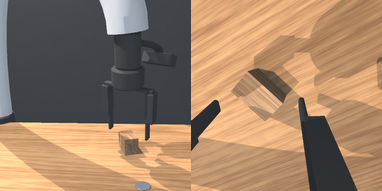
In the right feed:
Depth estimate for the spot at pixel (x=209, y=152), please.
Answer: about 23 centimetres
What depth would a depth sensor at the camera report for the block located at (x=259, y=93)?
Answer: about 16 centimetres
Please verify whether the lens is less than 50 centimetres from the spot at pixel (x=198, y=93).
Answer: yes
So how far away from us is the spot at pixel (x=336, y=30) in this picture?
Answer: about 16 centimetres
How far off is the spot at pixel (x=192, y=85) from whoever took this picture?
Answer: about 20 centimetres
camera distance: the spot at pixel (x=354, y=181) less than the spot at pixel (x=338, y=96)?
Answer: no
